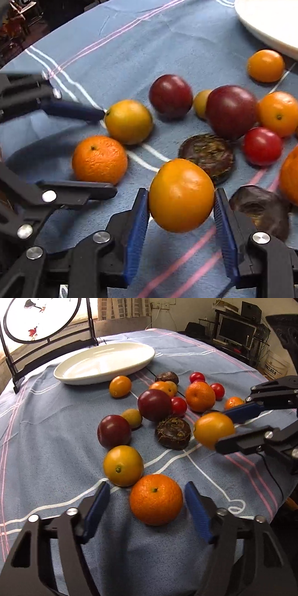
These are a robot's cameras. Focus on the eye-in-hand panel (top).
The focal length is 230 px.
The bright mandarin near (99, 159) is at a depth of 6 inches.
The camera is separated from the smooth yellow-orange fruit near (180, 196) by 4 inches.
